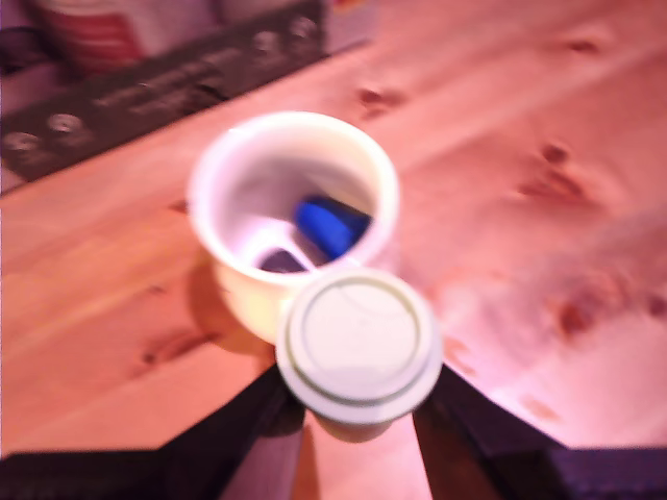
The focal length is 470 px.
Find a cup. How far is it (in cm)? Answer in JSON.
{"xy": [278, 158], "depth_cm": 22.9}
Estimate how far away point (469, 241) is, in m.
0.285
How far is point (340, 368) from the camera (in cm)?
10.0
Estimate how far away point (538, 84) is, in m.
0.338
